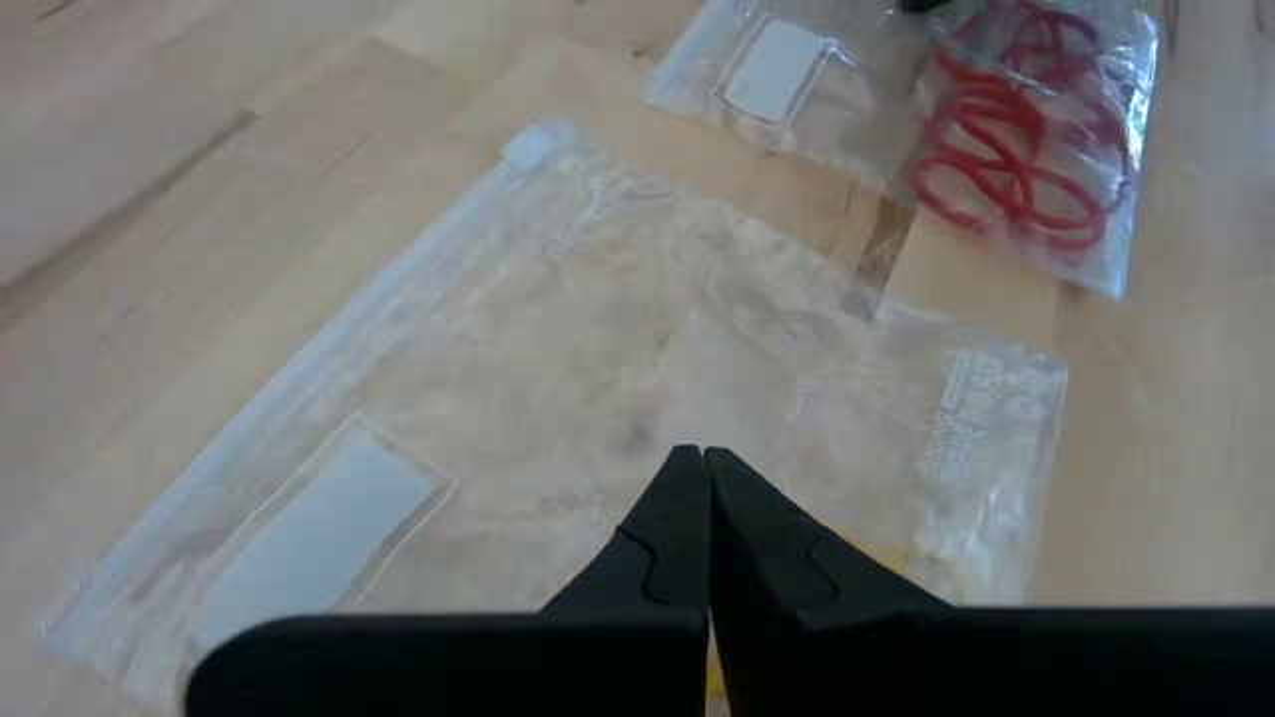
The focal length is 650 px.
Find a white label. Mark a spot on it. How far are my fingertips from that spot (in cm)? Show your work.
Where the fingertips would meet: at (703, 478), depth ≈ 11.0 cm
White label: at (771, 76), depth ≈ 22.2 cm
Forward = object depth − fingertip depth = 22.2 − 11.0 = 11.2 cm
Right of the fingertips ≈ 3.4 cm
Down from the fingertips ≈ -11.9 cm
Total distance = √(forward² + right² + down²) = √(11.2² + 3.4² + (-11.9)²) = 16.7 cm
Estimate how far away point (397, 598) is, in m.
0.12
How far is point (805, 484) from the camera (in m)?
0.15
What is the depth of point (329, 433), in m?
0.13
